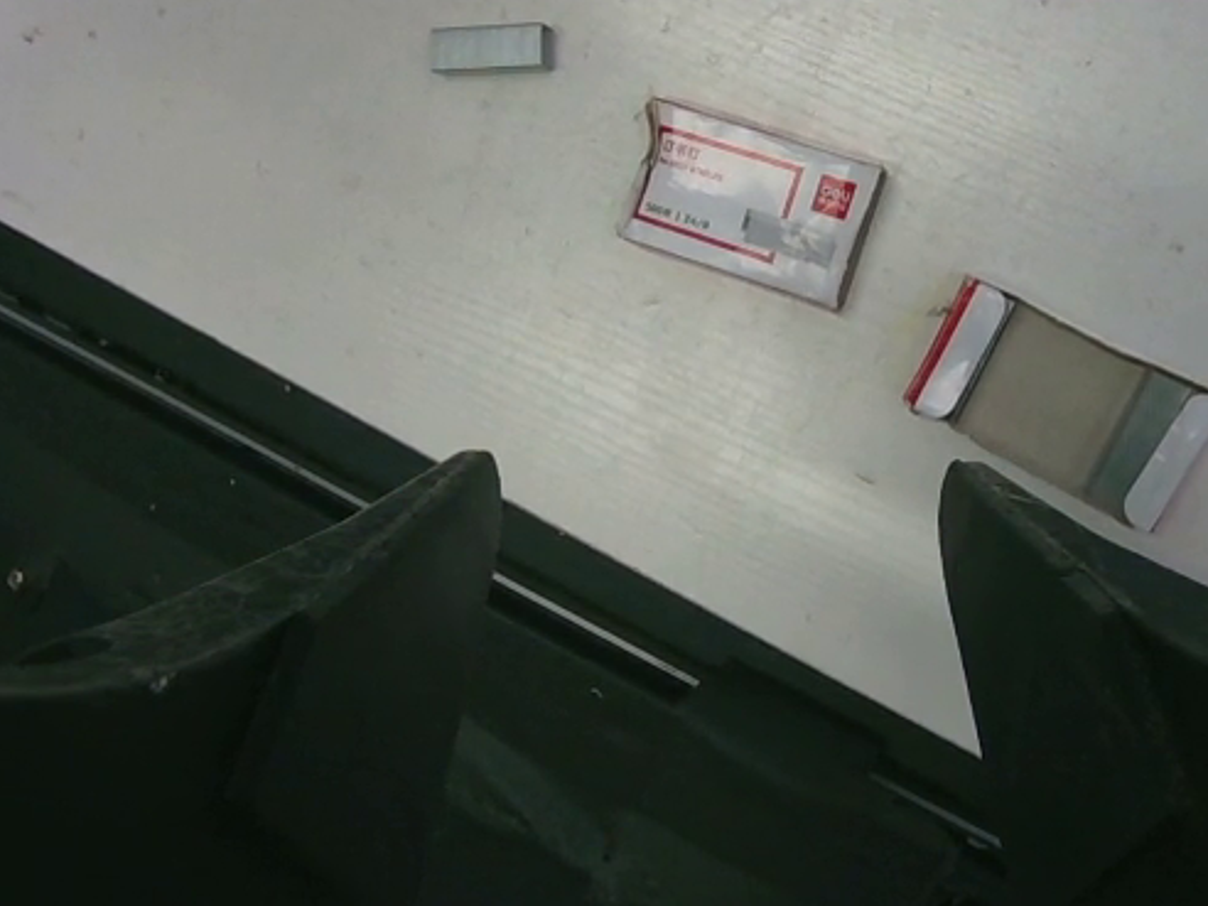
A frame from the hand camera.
- the red-and-white box at [750, 202] end-to-end length: 6.4 cm
- the red-and-white box at [750, 202] span across: 3.9 cm
- distance between the small grey box at [482, 47] and the red-and-white box at [750, 202]: 9.6 cm
